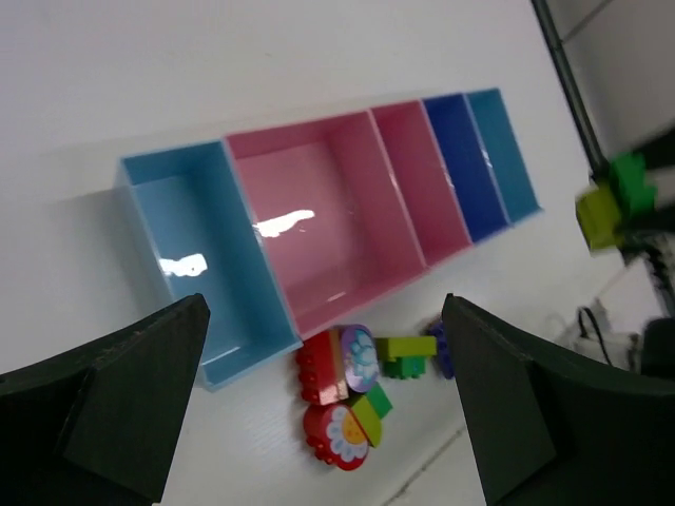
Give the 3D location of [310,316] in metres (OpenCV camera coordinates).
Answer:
(-0.028, 0.057, 0.373)

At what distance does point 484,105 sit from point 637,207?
0.348 meters

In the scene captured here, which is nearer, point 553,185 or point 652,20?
point 553,185

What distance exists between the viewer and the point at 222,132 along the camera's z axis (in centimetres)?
38.2

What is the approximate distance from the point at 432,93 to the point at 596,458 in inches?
21.86

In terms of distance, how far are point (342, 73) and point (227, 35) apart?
13.4cm

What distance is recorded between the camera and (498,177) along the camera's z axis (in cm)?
54.7

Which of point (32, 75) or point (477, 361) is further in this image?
point (32, 75)

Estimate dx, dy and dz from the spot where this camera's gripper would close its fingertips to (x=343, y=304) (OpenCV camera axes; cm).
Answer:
(0.8, 2.7, 22.6)

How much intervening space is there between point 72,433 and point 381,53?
1.736 feet

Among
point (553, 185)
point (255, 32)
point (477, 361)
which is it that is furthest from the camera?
point (553, 185)

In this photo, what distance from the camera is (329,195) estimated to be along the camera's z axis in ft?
1.423

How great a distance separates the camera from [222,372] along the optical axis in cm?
29.8

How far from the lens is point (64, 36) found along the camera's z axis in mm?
324

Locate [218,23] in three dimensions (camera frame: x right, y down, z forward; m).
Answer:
(-0.119, -0.224, 0.399)

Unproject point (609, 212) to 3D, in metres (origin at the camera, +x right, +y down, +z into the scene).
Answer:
(0.160, -0.025, 0.245)

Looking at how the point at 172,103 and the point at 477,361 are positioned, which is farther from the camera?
the point at 172,103

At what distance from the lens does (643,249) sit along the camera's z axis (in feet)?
2.869

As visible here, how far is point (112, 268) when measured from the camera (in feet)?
1.039

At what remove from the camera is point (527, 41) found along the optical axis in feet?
2.329

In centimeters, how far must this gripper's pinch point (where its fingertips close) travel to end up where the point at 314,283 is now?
26.0

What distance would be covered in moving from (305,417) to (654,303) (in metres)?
0.765

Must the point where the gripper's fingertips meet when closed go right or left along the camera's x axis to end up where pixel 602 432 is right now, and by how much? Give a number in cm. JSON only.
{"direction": "right", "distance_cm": 4.4}

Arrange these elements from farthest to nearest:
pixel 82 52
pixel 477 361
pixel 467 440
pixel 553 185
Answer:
pixel 553 185 → pixel 467 440 → pixel 82 52 → pixel 477 361

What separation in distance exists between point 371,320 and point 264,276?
0.159 m

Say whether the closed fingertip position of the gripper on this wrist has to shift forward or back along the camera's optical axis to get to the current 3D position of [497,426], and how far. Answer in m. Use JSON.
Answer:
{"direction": "back", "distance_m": 0.050}

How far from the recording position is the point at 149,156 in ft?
0.925
